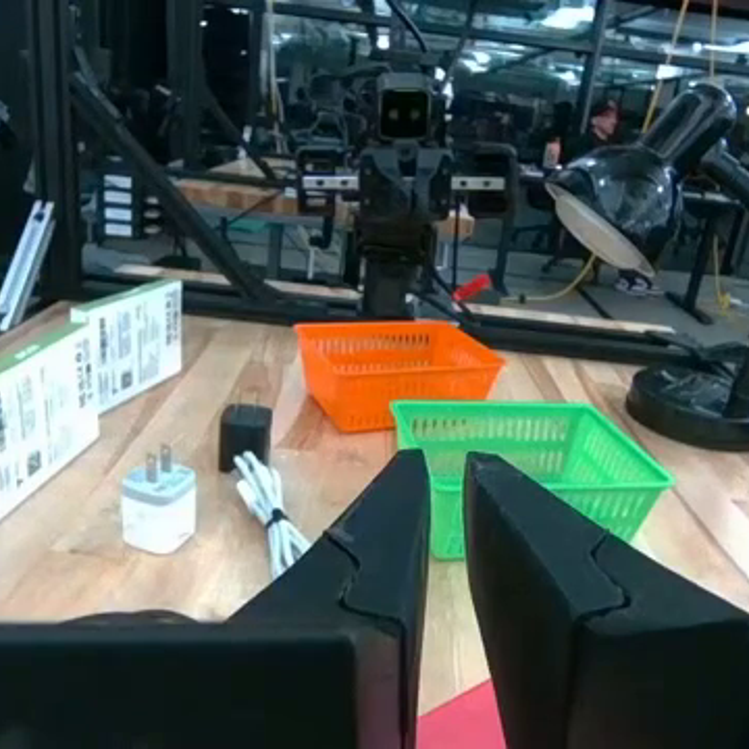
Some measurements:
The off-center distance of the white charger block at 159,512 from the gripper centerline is 138 millimeters left.
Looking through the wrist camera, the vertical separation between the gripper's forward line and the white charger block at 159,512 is 143 millimeters down.
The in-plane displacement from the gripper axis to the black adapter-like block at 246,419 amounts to 111 millimeters left and 134 millimeters down.
